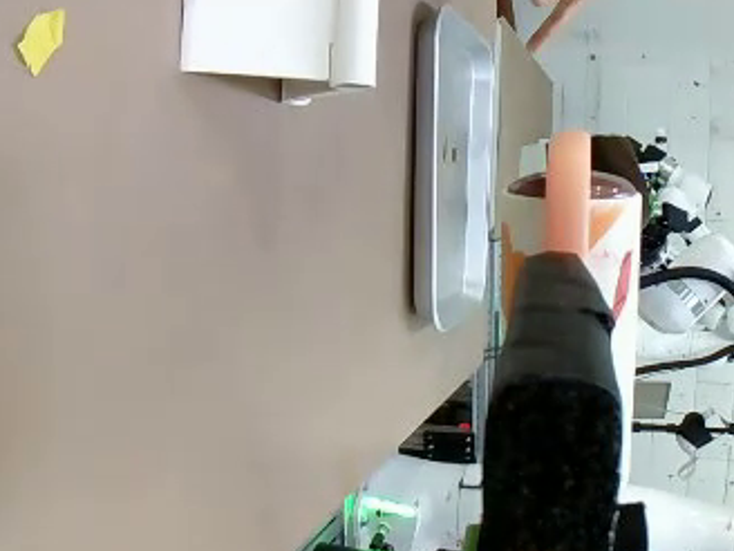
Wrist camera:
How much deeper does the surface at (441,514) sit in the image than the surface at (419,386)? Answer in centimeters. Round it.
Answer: 20
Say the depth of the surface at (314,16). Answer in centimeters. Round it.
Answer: 45
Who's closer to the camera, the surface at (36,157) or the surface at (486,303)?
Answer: surface at (36,157)
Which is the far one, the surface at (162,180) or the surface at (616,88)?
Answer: surface at (616,88)
